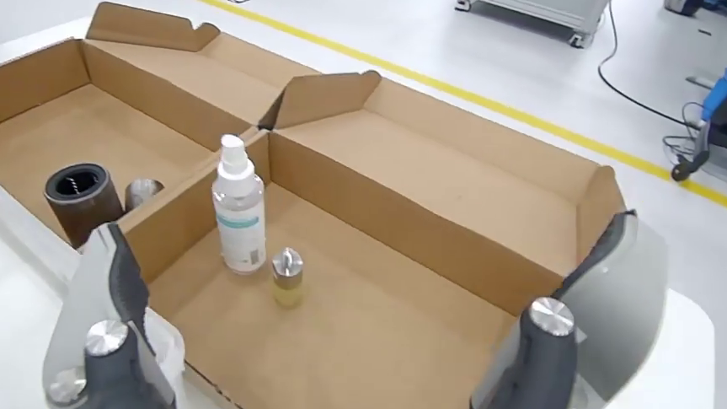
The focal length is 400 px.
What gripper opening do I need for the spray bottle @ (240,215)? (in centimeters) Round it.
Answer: 4 centimeters
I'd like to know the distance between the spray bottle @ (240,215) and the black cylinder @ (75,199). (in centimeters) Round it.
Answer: 14 centimeters
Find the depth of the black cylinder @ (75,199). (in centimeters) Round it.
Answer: 32 centimeters
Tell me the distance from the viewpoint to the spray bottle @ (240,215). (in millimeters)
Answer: 311 millimeters
